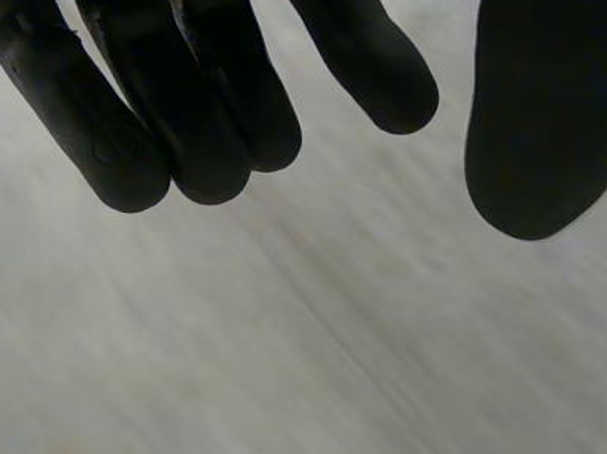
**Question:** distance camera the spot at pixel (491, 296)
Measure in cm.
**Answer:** Approximately 60.0 cm

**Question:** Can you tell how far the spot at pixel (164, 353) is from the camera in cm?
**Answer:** Approximately 53.8 cm

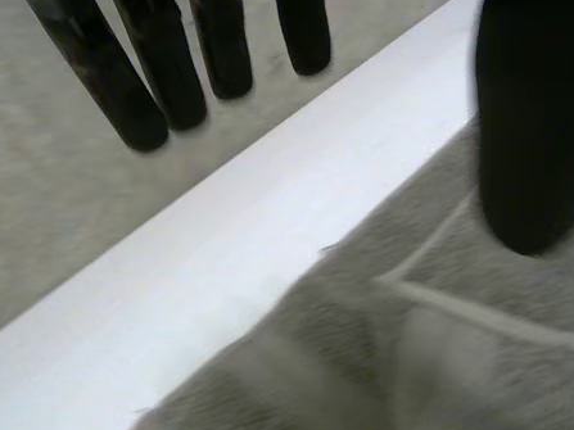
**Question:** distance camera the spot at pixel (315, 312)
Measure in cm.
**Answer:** Approximately 29.0 cm

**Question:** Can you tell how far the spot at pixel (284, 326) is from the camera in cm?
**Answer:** Approximately 28.7 cm

